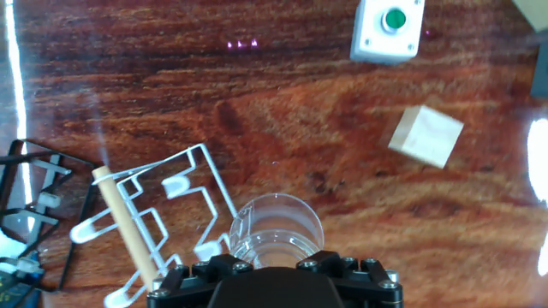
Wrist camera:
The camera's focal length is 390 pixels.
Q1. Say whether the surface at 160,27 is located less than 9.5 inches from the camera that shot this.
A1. No.

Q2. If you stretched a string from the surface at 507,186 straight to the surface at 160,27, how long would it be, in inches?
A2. Approximately 21.5 inches.

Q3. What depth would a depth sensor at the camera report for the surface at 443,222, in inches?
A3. Approximately 22.3 inches.

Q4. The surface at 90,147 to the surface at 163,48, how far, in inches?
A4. Approximately 7.0 inches.

